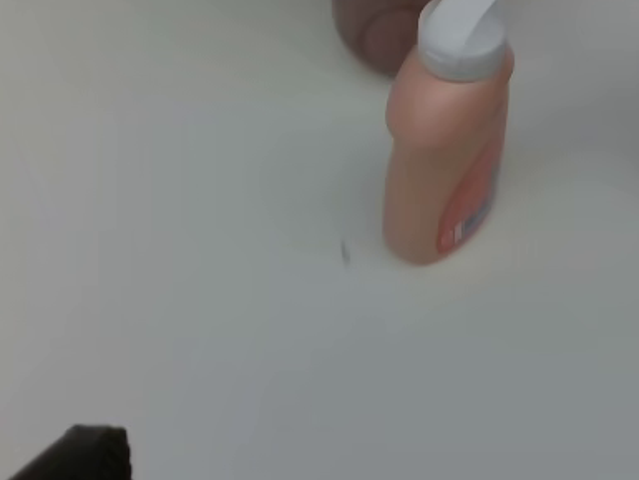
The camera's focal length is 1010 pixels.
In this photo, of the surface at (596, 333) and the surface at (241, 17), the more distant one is the surface at (241, 17).
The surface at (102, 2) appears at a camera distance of 47 centimetres.
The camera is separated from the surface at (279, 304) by 39 centimetres.
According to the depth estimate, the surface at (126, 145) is 43 centimetres from the camera.
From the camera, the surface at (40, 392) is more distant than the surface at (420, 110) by 6 centimetres.
